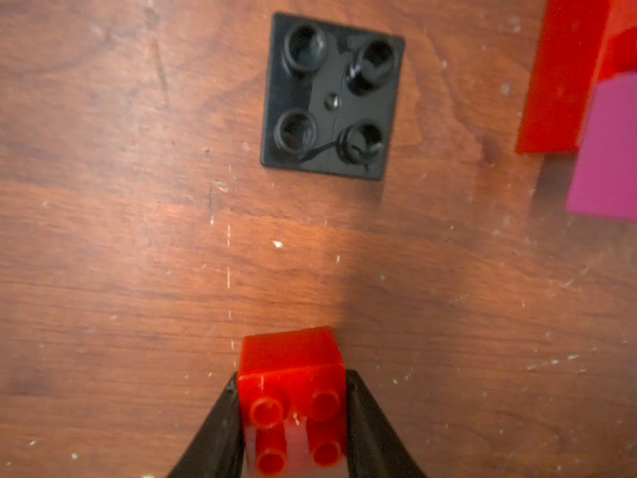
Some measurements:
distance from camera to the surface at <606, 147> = 0.07 metres
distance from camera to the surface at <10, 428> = 0.09 metres
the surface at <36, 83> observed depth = 0.07 metres
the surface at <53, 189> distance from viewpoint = 0.07 metres
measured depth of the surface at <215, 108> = 0.08 metres
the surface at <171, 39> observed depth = 0.07 metres
